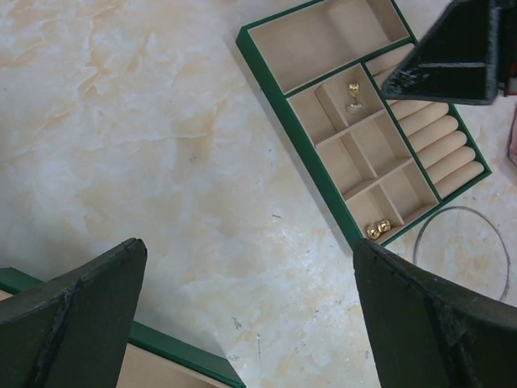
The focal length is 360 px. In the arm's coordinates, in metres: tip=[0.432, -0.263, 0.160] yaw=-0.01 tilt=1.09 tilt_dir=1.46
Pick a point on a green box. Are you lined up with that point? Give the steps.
Green box: at (305, 39)
Going straight down, the gripper lands at: (213, 263)
Gap right in the picture ≈ 0.079 m
Gap up in the picture ≈ 0.205 m
Picture right, in the arm's axes = (cos(yaw), sin(yaw)) = (cos(-0.01), sin(-0.01)) = (1.000, -0.010)
Picture up, in the arm's axes = (-sin(yaw), cos(yaw)) = (0.010, 1.000)
Move = gap right * picture right + gap up * picture up = 0.079 * (1.000, -0.010) + 0.205 * (0.010, 1.000) = (0.081, 0.204) m
Target = tip + move = (0.432, -0.263) + (0.081, 0.204) = (0.513, -0.059) m
Distance to move = sqrt(0.081^2 + 0.204^2) = 0.219 m
Lined up (within 0.02 m)? 0.219 >= 0.02, so no
